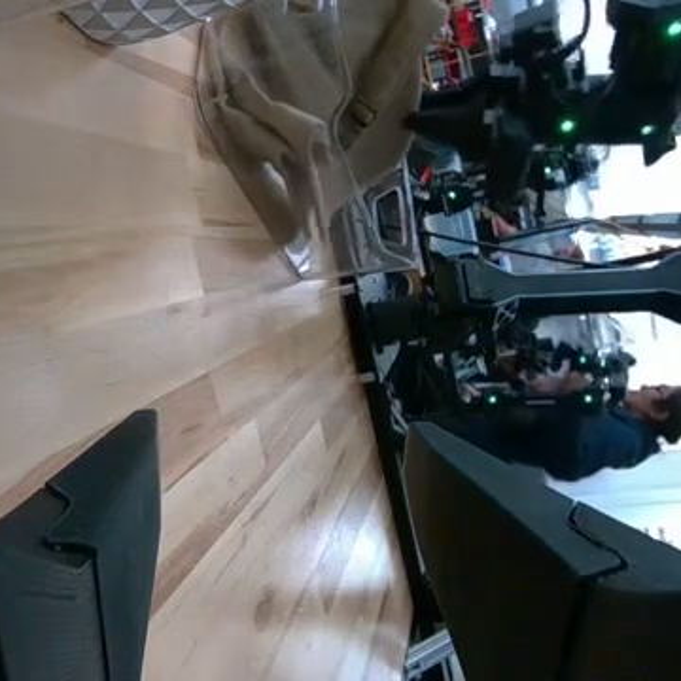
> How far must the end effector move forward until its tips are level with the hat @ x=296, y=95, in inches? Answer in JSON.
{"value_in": 16.8}
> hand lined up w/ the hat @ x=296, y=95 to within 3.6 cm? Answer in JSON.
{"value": false}
